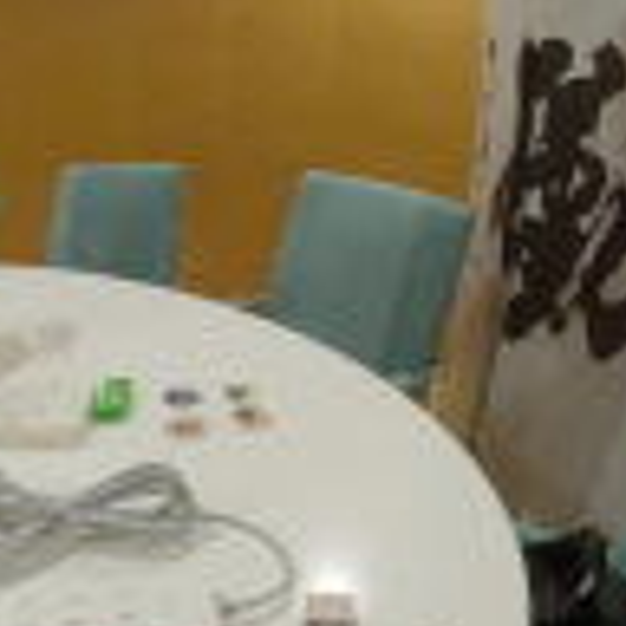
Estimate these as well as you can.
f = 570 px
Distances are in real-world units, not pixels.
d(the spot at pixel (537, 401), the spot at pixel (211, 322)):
87.8cm.
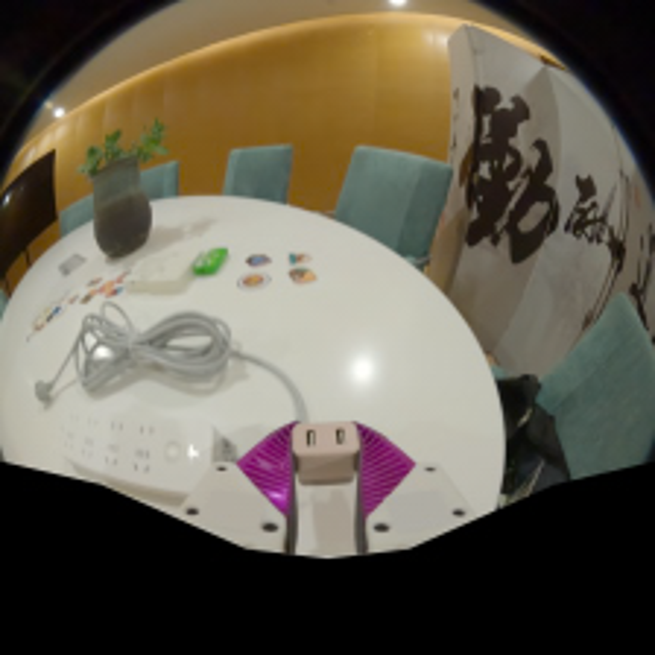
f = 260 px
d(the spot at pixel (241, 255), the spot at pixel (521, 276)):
118.3cm.
